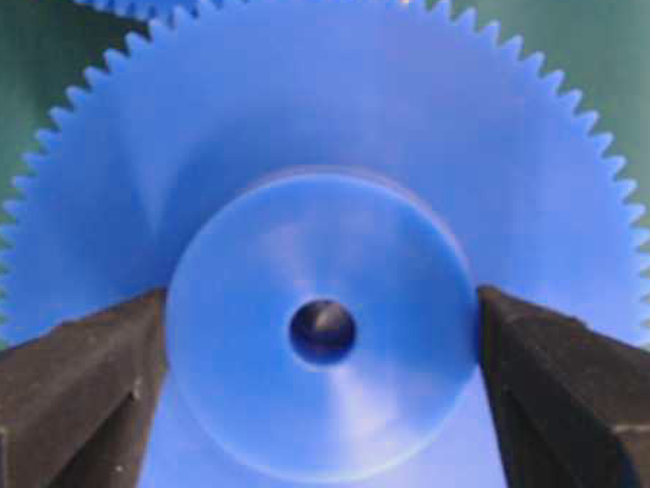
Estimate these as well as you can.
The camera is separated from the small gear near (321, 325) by 6.5 inches.
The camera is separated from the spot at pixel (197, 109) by 6.4 inches.
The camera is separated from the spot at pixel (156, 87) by 6.4 inches.
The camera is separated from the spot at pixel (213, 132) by 6.4 inches.
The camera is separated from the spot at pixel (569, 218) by 6.6 inches.
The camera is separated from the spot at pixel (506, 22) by 9.4 inches.
